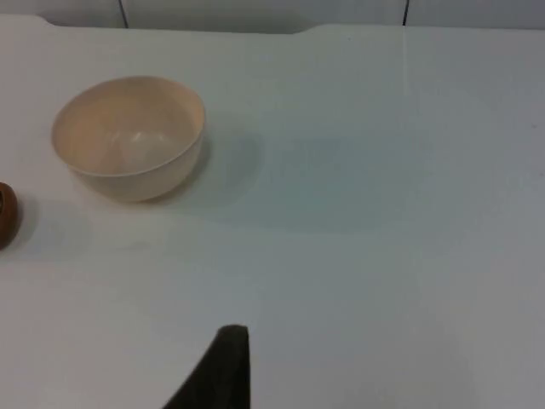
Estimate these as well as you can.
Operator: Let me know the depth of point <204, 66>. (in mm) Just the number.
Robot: 672
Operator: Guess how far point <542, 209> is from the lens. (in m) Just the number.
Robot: 0.499
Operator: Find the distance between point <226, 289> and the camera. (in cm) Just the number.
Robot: 45.3
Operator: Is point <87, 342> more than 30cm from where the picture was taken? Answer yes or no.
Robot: Yes.
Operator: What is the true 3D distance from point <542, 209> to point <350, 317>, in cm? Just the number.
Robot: 22.3
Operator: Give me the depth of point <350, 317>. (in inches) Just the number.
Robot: 17.0
